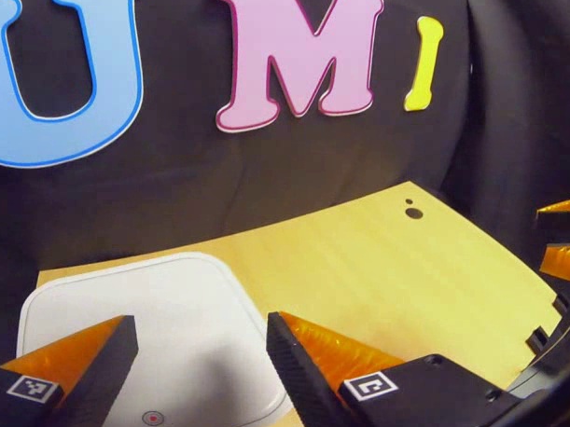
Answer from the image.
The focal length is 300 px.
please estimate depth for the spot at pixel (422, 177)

956 millimeters

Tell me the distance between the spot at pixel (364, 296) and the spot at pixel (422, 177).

567 millimeters

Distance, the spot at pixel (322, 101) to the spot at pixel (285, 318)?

489 millimeters

